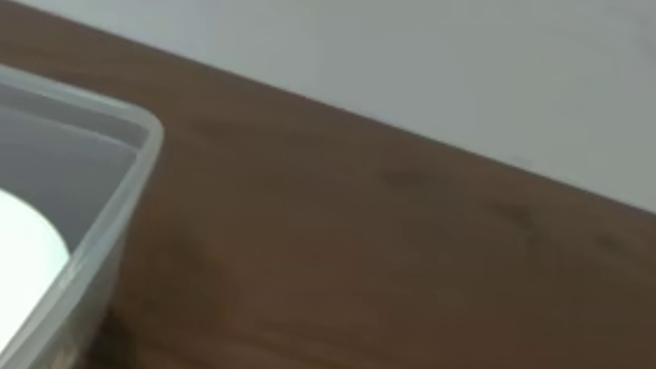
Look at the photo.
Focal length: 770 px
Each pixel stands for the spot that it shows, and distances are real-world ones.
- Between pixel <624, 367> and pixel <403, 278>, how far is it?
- 136 mm
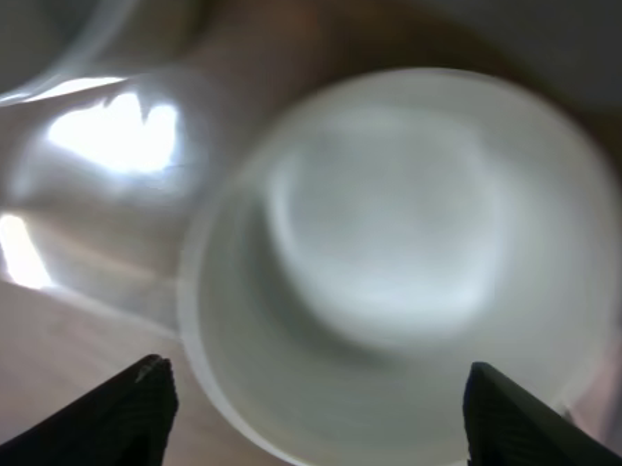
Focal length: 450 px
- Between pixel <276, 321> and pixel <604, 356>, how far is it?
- 164 mm
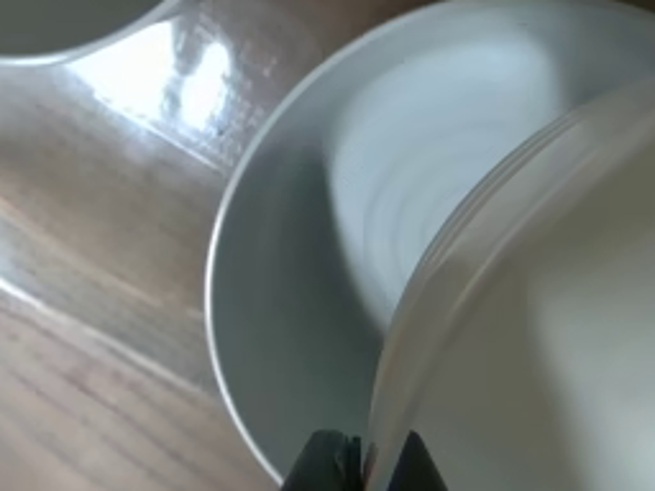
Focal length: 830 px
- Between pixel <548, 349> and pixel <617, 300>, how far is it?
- 13 mm
